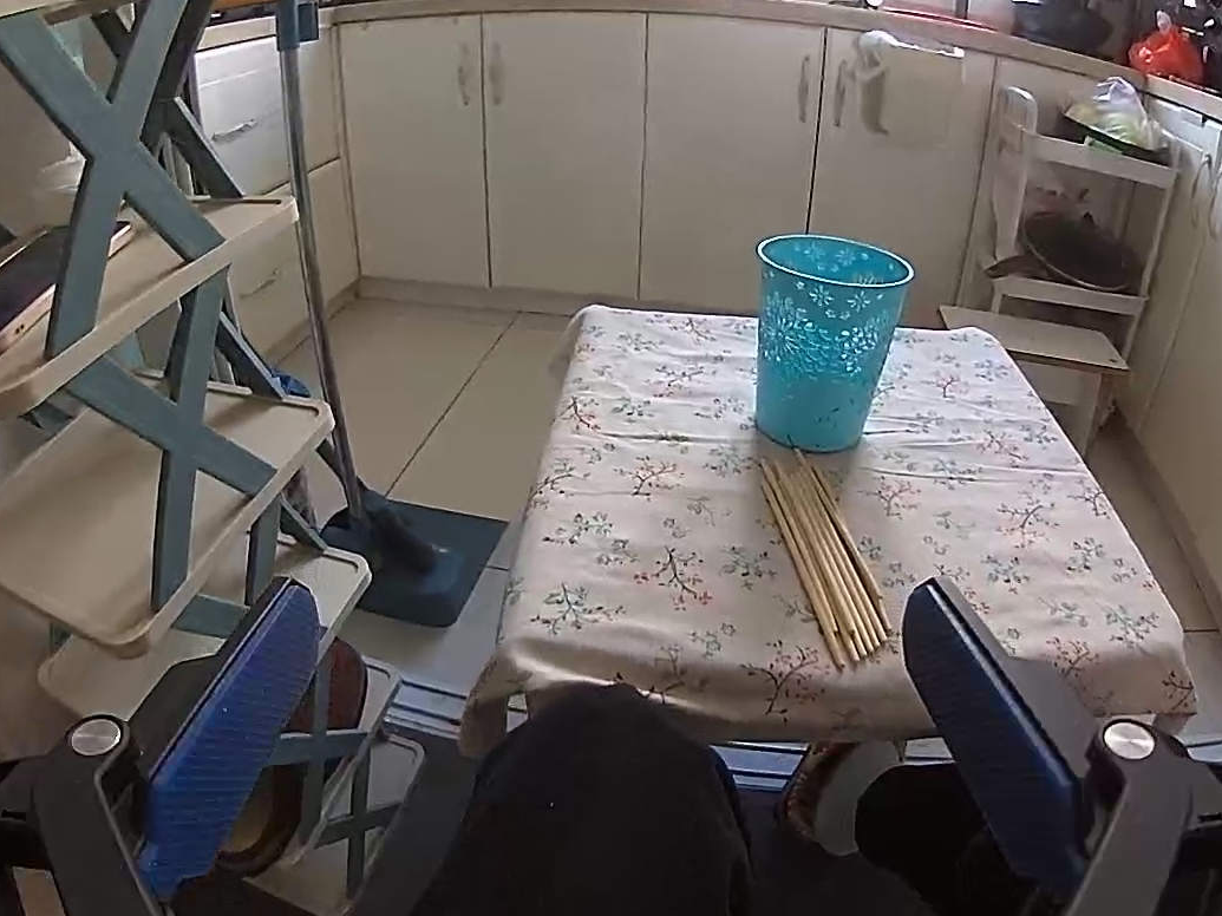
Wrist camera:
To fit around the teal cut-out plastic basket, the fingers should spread 0.110 m.
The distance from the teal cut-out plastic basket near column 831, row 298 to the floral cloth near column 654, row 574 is 0.245 m.
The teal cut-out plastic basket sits 0.536 m from the camera.
